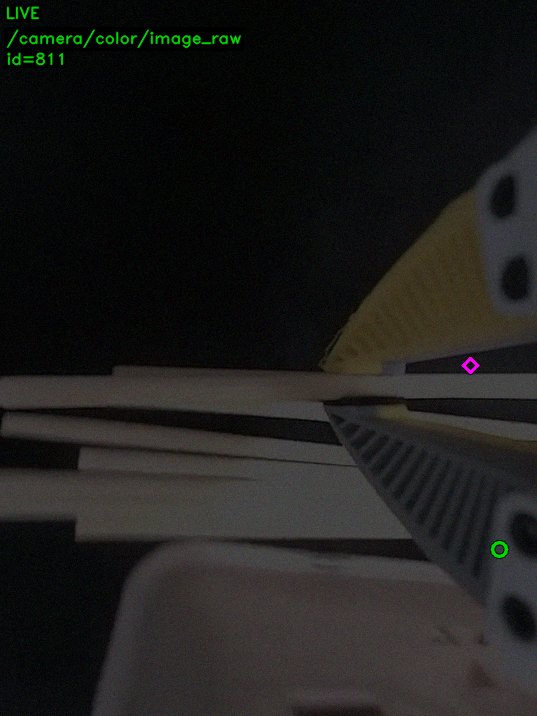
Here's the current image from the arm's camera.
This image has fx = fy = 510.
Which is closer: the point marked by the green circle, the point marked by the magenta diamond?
The point marked by the green circle

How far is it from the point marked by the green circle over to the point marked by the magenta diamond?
93 mm

